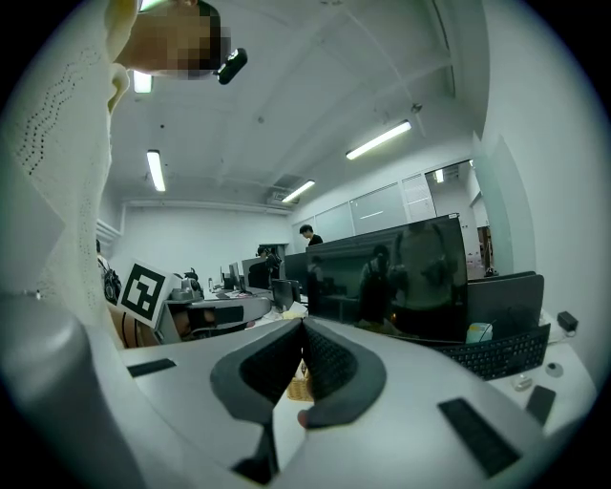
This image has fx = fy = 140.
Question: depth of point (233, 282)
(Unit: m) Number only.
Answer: 2.35

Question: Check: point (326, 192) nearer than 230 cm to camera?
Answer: No.

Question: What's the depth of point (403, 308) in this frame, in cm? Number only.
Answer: 37

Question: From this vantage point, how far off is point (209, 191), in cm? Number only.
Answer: 342

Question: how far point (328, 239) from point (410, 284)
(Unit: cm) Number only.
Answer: 338

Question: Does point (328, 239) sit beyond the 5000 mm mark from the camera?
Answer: No.

